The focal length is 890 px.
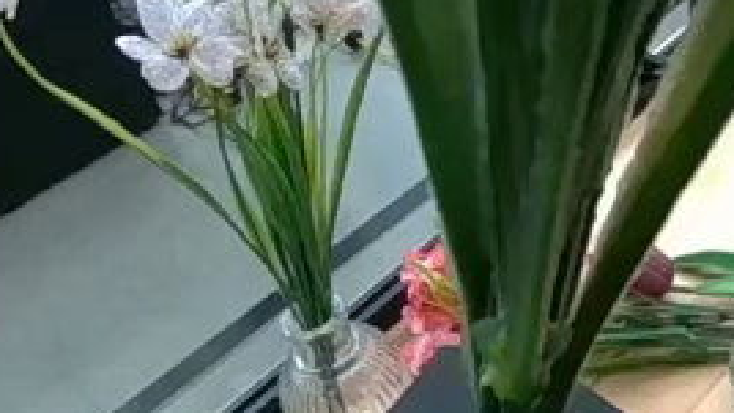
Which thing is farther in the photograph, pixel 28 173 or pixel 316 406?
pixel 28 173

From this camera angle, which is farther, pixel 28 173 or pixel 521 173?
pixel 28 173

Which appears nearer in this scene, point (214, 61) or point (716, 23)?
point (716, 23)

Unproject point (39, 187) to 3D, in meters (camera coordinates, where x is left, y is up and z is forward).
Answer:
(0.968, 0.055, 2.678)

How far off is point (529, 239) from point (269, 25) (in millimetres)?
255

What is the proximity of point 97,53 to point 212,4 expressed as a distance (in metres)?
2.475

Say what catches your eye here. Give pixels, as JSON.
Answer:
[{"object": "small clear vase", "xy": [338, 381]}]

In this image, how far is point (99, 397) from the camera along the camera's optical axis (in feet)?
6.200

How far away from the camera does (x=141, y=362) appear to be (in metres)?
1.941

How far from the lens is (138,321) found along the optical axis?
6.761ft

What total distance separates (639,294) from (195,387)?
1.467 metres

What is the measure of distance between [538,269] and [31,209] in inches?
107.78

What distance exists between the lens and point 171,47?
29.1cm

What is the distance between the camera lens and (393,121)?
7.940ft

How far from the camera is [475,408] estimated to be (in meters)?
0.084

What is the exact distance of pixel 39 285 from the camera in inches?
90.34

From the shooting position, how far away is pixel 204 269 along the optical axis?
214.3 cm

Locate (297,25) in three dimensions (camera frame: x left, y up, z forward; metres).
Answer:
(0.026, 0.067, 0.334)
